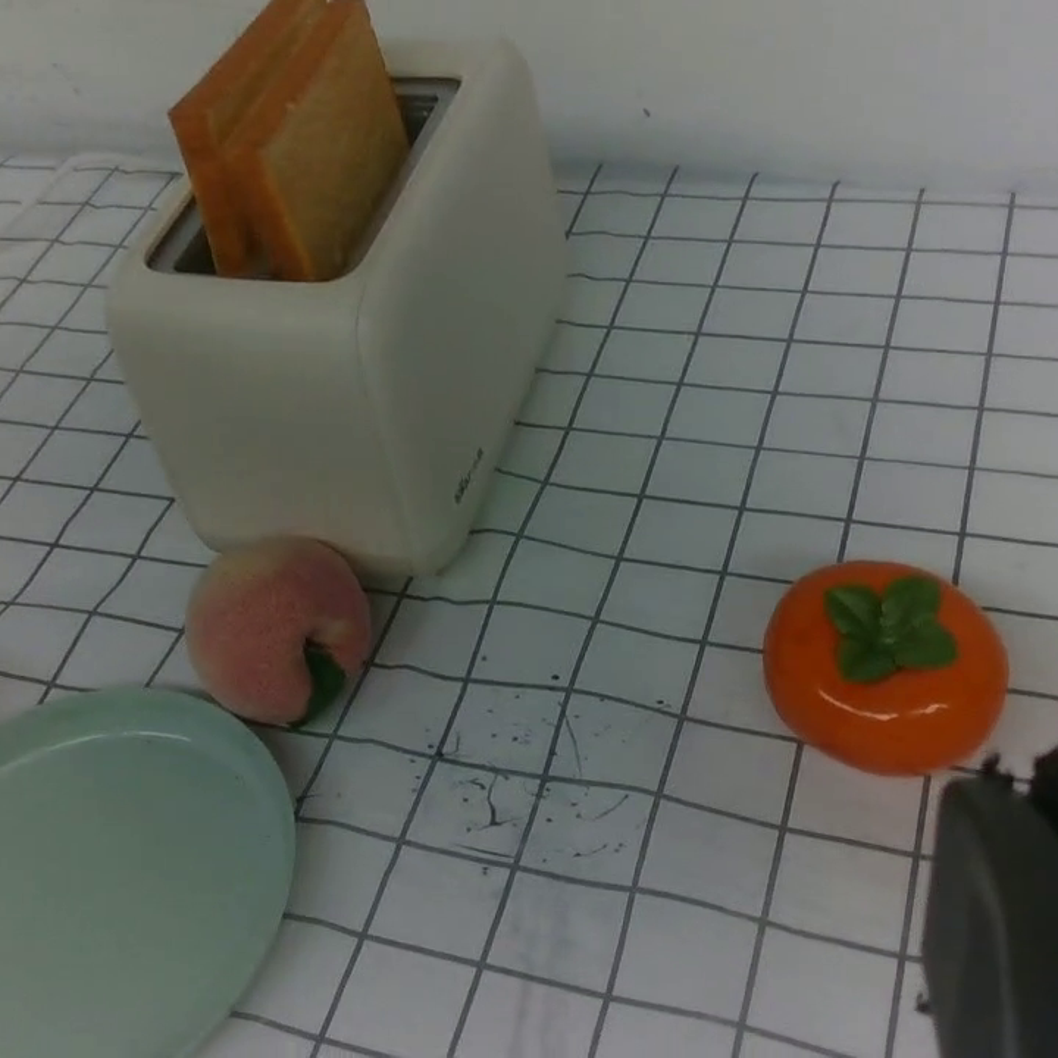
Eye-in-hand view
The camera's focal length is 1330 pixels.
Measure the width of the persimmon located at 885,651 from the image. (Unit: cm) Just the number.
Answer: 8.7
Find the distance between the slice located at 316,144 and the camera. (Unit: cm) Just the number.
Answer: 51.6
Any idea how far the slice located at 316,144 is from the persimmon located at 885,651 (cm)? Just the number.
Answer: 28.7
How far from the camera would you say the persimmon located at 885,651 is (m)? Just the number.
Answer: 0.479
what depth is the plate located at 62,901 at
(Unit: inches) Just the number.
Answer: 21.1
